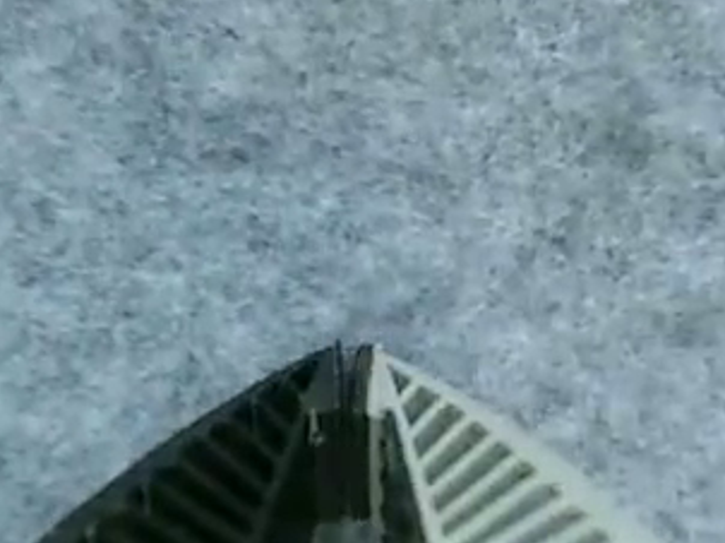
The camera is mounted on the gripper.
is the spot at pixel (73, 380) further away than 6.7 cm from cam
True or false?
true
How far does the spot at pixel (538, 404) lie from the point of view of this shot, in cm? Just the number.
12.2
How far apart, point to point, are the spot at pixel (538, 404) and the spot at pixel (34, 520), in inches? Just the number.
2.5
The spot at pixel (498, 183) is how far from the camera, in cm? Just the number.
11.8
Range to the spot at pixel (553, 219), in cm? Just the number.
11.9
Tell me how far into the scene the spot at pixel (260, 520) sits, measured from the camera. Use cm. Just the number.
10.7
